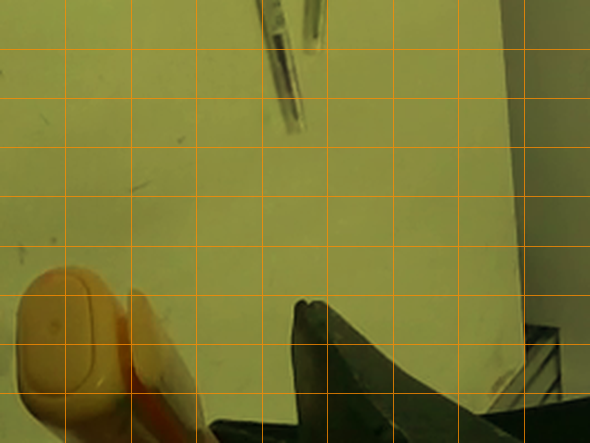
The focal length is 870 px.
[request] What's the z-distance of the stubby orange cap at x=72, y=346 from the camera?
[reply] roughly 0.116 metres
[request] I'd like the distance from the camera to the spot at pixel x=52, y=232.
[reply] roughly 0.315 metres
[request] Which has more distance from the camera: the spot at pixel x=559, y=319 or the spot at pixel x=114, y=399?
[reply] the spot at pixel x=559, y=319
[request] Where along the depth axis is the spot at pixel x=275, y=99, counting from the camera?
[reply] roughly 0.426 metres
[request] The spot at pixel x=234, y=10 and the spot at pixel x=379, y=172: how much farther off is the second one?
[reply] roughly 0.123 metres
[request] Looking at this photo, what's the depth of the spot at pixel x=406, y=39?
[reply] roughly 0.534 metres
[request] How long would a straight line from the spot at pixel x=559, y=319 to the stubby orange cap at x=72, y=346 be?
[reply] roughly 0.711 metres
